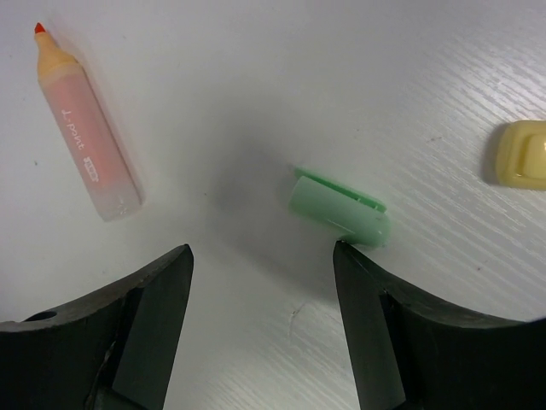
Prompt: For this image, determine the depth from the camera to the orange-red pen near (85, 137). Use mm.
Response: 163 millimeters

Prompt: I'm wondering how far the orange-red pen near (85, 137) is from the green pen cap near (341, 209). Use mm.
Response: 127 millimeters

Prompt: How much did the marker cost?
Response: The photo can't show its price.

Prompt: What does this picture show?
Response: Two black gripper fingers reach over a pale surface holding an uncapped pinkish-orange marker, a small green cap-like object and part of a yellow object at the right edge.

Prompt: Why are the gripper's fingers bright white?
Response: They aren't white; they're black.

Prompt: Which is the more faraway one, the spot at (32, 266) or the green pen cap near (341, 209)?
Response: The spot at (32, 266)

